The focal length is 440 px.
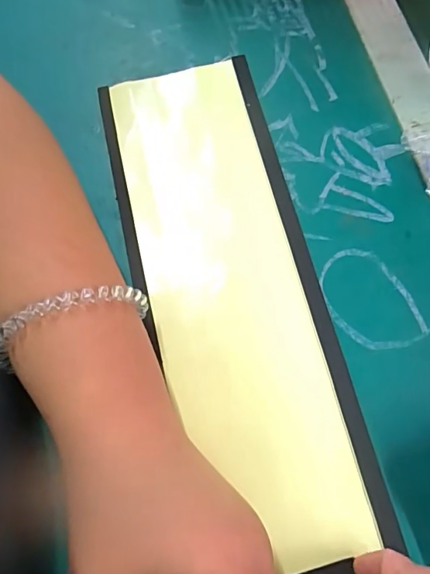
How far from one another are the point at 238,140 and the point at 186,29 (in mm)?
100

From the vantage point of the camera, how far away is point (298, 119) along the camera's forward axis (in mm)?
299

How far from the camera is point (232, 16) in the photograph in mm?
330

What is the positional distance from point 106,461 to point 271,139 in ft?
0.724

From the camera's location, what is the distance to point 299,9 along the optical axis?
0.330 meters

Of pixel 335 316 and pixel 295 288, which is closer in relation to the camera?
pixel 335 316

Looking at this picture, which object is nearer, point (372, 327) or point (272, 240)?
point (372, 327)

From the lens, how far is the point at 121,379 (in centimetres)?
20.8

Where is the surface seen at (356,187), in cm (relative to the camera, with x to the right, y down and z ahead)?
(9.4, -6.6, 28.2)

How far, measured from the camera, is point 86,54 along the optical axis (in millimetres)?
336

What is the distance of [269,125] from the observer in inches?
11.93

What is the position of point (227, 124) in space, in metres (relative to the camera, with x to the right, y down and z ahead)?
(0.010, -0.115, 0.308)

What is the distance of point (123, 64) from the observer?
1.070ft

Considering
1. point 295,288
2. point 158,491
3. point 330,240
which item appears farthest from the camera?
point 295,288

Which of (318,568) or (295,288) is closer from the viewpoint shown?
(318,568)

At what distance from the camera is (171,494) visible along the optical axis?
0.595 feet

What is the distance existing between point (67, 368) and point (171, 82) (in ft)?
0.713

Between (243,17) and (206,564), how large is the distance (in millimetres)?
348

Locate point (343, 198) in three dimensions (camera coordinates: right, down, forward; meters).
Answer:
(0.085, -0.058, 0.280)

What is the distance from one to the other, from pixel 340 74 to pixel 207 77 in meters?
0.097

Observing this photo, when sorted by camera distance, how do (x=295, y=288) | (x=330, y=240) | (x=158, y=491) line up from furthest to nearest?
(x=295, y=288) → (x=330, y=240) → (x=158, y=491)

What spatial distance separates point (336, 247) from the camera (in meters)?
0.270

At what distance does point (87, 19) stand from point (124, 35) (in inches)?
1.34
